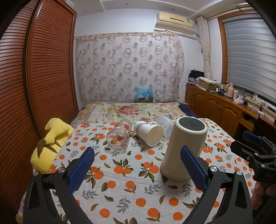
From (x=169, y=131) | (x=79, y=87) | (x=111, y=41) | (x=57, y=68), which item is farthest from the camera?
(x=79, y=87)

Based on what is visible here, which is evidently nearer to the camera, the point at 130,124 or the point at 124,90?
the point at 130,124

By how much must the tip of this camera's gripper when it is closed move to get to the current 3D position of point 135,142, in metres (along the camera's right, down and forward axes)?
(-0.010, 0.048, 0.216)

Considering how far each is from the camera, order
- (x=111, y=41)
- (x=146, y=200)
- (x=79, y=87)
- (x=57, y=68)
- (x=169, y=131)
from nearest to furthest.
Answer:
(x=146, y=200), (x=169, y=131), (x=57, y=68), (x=111, y=41), (x=79, y=87)

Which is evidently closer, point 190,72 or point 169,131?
point 169,131

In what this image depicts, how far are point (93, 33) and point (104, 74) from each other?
1010 millimetres

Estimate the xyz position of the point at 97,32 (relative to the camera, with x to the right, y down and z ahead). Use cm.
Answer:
(-84.6, -177.6, 155.6)

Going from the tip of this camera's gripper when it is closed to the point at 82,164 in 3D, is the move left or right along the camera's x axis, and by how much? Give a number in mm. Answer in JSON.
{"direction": "left", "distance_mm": 49}

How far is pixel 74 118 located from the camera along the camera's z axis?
958 millimetres

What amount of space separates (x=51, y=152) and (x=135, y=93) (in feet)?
6.590

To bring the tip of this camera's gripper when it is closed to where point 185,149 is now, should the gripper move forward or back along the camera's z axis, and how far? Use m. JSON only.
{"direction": "back", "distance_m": 0.030}

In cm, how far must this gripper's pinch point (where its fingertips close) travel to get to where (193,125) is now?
11.2

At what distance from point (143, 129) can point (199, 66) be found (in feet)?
8.417

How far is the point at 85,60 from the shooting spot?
1787 mm

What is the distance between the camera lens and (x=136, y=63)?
1958mm

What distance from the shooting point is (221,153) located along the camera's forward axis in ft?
0.851

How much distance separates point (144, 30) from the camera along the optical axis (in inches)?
64.59

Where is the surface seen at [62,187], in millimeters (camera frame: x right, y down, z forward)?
(-48, 44, 43)

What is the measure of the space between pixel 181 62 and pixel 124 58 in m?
1.223

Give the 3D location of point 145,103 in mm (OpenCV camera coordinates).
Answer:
(112, -214, 1575)

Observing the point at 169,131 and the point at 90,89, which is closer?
the point at 169,131

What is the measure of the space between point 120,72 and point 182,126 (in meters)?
2.098

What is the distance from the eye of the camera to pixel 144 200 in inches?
6.52

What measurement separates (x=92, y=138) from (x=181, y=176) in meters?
0.314

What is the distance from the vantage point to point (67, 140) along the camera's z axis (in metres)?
0.326

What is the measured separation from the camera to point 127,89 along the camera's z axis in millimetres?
2168

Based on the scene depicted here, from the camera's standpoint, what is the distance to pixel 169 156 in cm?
19.8
